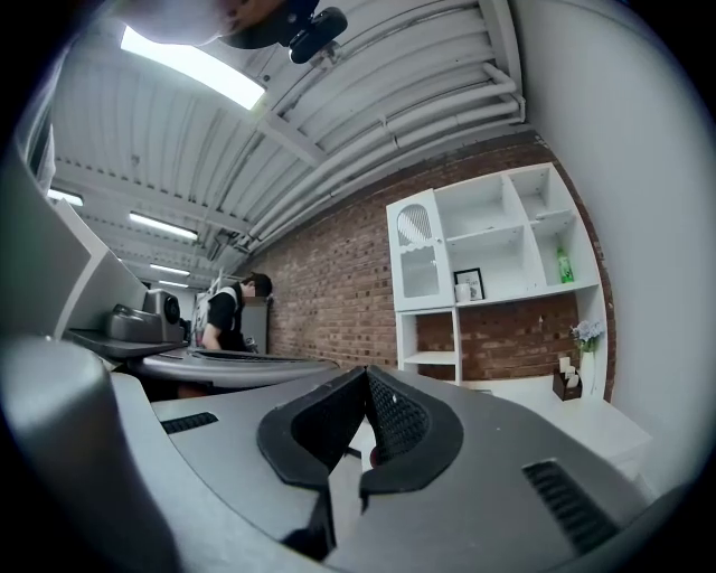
The distance from the camera to the point at x=375, y=175 is 1.5 m.
The point at x=320, y=237 is at a depth of 1.9 m.
The point at x=476, y=298 appears at a camera distance of 0.8 m.
The point at x=275, y=257 is at a depth of 2.4 m.
From the point at x=375, y=175 to the point at x=320, y=237 it is 0.9 m.
